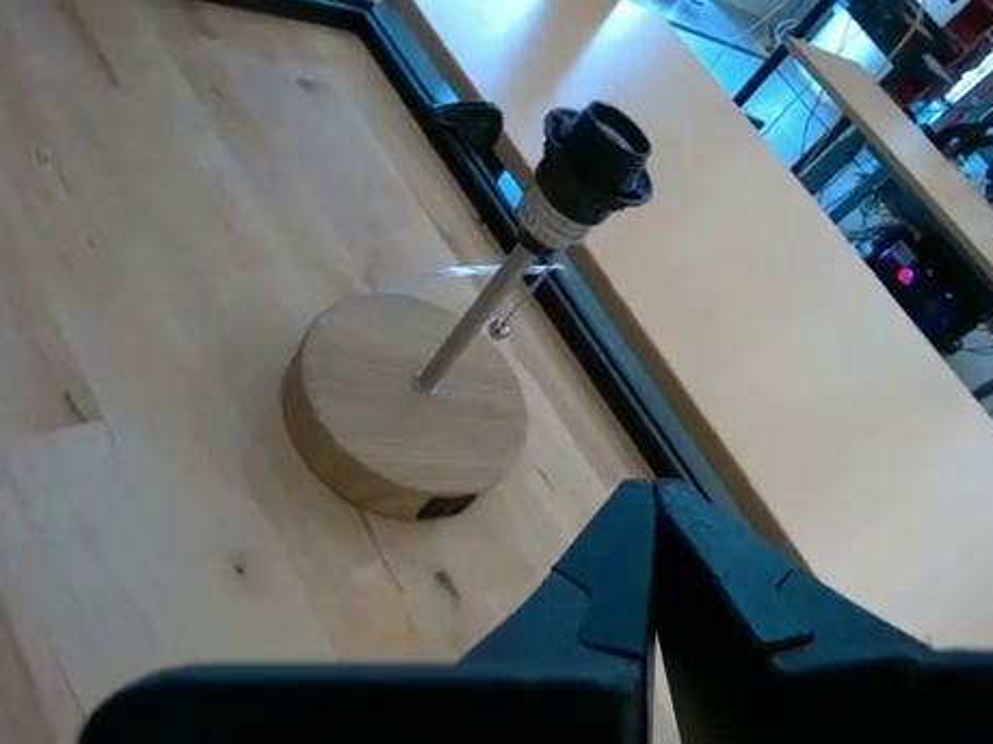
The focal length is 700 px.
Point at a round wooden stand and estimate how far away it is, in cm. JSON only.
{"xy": [409, 450], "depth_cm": 37.5}
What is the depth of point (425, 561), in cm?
38.0
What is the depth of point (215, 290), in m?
0.399
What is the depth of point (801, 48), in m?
2.260
